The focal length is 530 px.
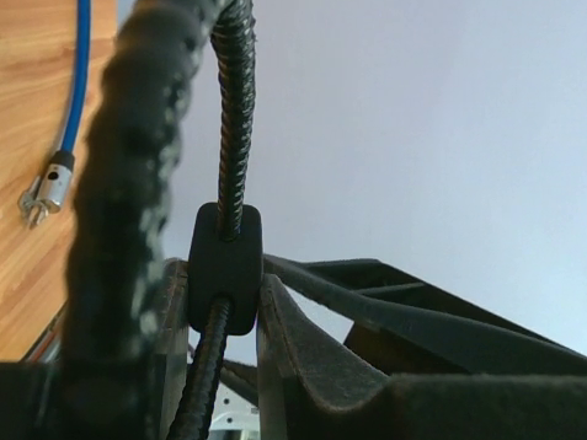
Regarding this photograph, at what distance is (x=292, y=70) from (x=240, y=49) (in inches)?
26.23

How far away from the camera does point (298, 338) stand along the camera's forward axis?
0.094 meters

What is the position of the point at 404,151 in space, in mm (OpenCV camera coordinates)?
(152, -96, 768)

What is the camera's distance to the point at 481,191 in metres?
0.788

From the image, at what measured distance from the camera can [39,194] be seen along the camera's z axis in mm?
451

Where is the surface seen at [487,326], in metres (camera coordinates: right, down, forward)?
(0.065, 0.036, 0.190)

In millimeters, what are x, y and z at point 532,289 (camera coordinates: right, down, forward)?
(355, 104, 850)

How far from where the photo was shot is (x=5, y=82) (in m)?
0.393

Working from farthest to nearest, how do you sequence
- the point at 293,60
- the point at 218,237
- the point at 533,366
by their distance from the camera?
the point at 293,60 → the point at 533,366 → the point at 218,237

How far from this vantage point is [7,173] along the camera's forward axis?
0.409m

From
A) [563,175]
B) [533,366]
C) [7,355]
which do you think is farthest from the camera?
[563,175]

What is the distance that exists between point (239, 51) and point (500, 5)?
0.701 metres

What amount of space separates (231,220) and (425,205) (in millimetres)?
704

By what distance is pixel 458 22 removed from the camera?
2.286 ft

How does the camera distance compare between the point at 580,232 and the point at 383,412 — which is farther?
the point at 580,232

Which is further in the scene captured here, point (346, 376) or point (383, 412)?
point (346, 376)

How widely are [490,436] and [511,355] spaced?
0.163 m

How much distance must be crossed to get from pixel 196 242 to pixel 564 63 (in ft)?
2.349

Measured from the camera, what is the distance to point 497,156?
76.6 centimetres

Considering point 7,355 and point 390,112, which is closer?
point 7,355

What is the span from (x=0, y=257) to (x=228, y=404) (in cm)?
25.4

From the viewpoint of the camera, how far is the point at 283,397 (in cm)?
8.3

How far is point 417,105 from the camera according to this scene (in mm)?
741
